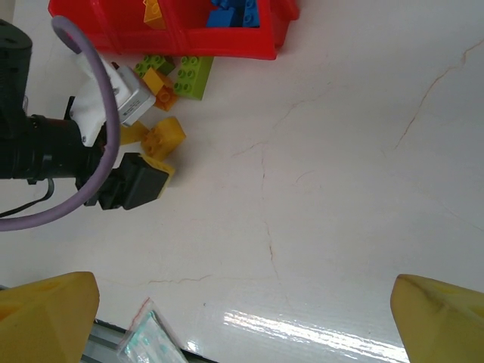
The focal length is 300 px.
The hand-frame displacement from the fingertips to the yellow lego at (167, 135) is 0.09 m to the left, 0.04 m down and 0.27 m forward.
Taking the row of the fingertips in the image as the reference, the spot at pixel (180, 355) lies below it.
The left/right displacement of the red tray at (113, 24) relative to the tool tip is 0.16 m to the left.
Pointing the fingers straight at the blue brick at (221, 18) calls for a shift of 0.02 m to the left and 0.09 m up.
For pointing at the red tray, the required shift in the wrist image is up.
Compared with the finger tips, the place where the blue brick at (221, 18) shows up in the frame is higher.
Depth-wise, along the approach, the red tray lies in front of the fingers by 0.34 m.
